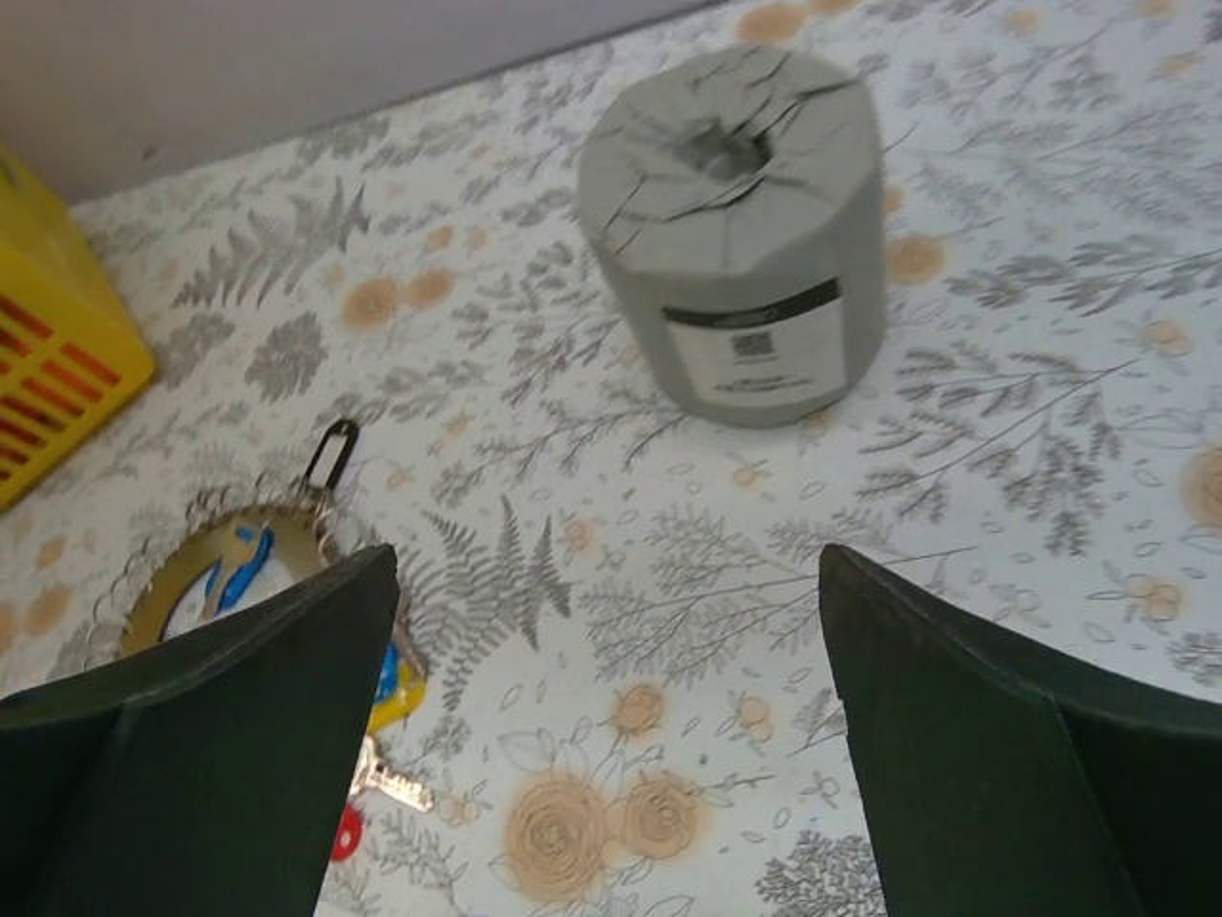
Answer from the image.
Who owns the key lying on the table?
Can't tell from the photo
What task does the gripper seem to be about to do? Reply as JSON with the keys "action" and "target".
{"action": "pick up", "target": "wrapped roll"}
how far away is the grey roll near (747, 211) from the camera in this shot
~0.244m.
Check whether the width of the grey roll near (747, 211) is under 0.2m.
Yes.
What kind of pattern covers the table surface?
Flowers, leaves and ferns
